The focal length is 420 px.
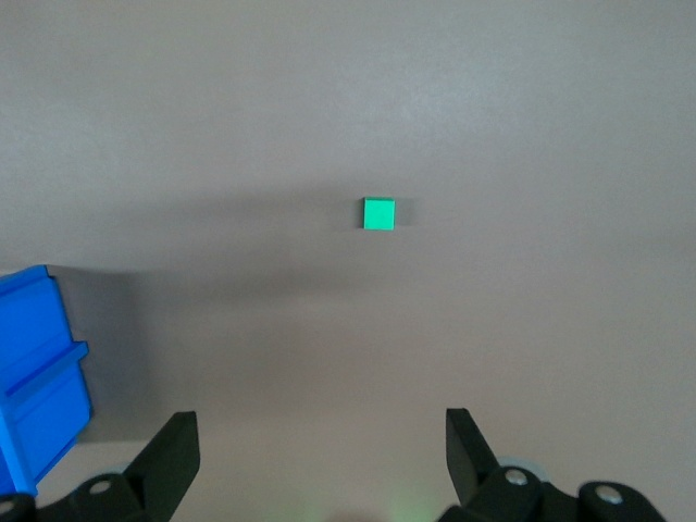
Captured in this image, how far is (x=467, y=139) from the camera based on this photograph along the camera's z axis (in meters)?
0.507

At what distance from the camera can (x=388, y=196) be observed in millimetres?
530

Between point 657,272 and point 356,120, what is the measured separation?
0.439 m

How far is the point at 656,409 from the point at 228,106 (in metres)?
0.723

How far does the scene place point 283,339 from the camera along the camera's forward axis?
1.943 ft

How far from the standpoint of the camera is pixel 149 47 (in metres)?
0.484

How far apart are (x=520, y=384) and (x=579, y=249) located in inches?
8.18

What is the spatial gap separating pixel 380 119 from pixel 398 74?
5.4cm

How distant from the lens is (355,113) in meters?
0.501

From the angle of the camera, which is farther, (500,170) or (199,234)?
(199,234)

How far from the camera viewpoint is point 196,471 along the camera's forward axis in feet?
0.488

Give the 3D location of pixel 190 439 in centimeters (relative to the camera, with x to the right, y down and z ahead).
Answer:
(-5.5, 6.1, 14.4)

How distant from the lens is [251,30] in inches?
18.77

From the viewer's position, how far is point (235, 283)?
0.569 metres

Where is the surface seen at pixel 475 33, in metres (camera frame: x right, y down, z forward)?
(0.141, -0.260, 0.472)

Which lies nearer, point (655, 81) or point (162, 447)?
point (162, 447)

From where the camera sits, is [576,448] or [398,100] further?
[576,448]

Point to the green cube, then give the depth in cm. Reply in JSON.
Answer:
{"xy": [378, 214], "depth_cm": 50.6}
